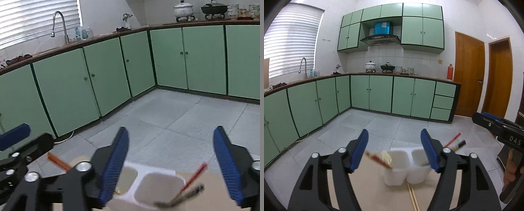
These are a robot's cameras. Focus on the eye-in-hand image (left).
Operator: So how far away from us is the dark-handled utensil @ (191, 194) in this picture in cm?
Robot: 17 cm.
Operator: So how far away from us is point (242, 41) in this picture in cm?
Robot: 132 cm.
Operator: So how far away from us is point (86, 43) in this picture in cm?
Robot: 160 cm.
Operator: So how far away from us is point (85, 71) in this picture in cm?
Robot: 165 cm.
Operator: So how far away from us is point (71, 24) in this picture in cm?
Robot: 201 cm.
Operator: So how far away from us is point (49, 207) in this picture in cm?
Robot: 9 cm.
